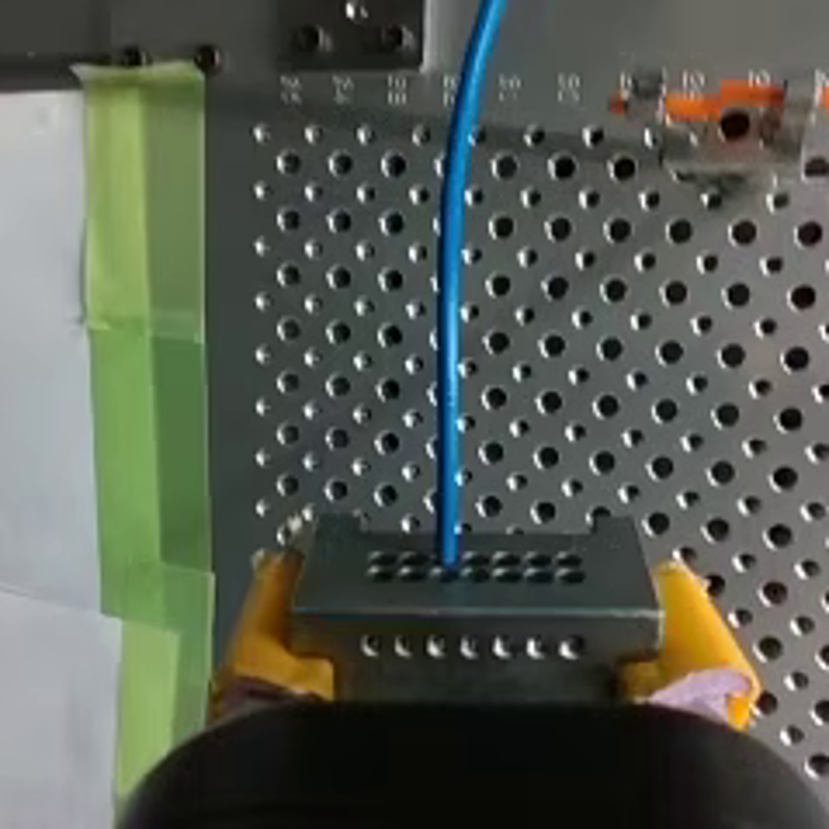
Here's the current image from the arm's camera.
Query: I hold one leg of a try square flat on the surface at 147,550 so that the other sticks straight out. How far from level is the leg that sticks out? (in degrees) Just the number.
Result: 90
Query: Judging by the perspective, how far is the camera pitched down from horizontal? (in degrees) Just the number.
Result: 69
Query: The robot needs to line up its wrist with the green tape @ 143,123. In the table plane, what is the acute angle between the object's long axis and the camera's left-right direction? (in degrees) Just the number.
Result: 89
